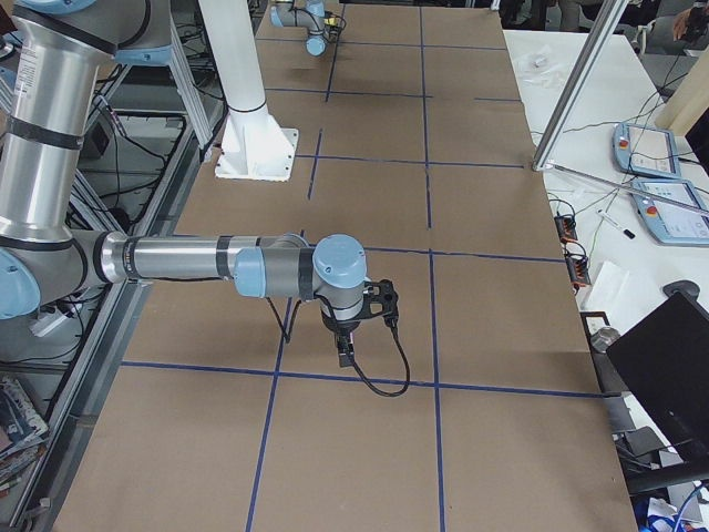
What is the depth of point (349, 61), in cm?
185.6
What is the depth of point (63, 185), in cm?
59.3
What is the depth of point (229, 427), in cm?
95.1
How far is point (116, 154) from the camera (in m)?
2.619
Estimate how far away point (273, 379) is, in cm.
101.5
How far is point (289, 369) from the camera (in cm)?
103.2
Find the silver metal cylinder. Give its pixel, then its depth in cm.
(600, 340), 108.0 cm
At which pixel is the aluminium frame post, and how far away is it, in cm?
(607, 18), 101.5 cm
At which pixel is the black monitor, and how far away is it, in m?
(665, 356), 0.823 m
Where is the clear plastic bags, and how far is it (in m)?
(538, 70), 1.953 m
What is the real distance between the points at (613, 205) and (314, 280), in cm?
136.3
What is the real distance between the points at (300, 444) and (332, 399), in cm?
12.3
